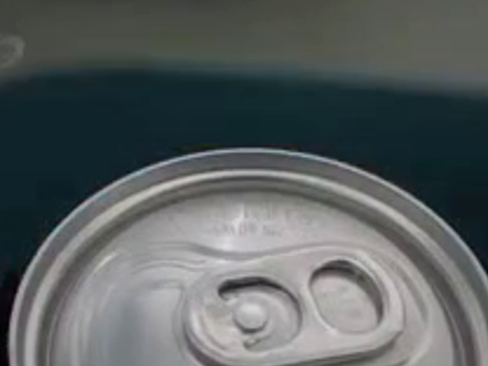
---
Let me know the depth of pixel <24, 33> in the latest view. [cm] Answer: roughly 205.2 centimetres
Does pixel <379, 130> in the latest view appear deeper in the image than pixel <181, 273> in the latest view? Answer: yep
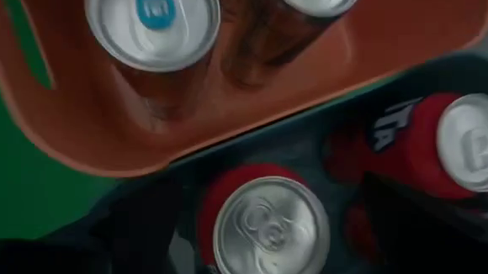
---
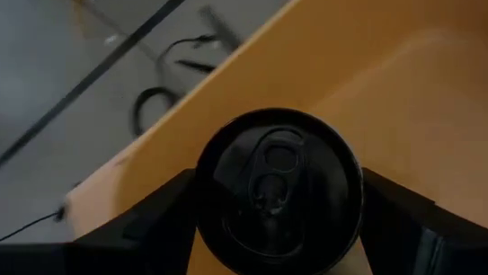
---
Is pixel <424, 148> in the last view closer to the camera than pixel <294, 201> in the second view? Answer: nope
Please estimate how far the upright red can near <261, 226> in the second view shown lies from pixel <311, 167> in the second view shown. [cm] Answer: roughly 14.4 centimetres
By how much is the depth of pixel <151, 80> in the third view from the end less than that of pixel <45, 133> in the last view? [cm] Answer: 137.6 centimetres
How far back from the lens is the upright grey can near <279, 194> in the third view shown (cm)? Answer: roughly 9.2 centimetres
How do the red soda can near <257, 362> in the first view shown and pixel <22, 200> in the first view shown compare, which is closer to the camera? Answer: the red soda can near <257, 362> in the first view shown
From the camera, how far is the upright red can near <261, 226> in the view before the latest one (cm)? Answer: roughly 12.9 centimetres
